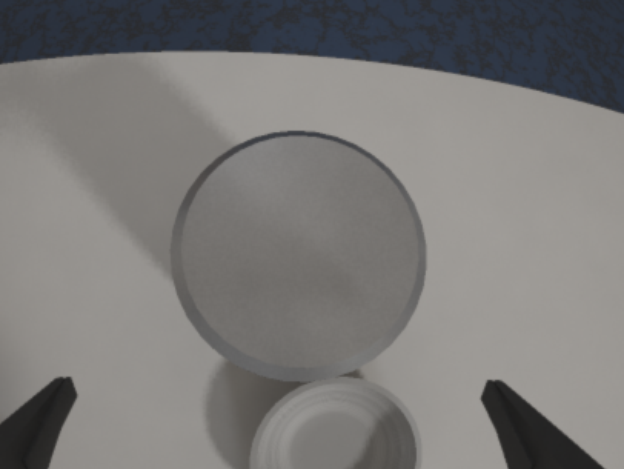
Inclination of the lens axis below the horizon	74°
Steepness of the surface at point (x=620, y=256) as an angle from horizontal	0°
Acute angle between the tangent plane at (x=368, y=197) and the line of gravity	90°
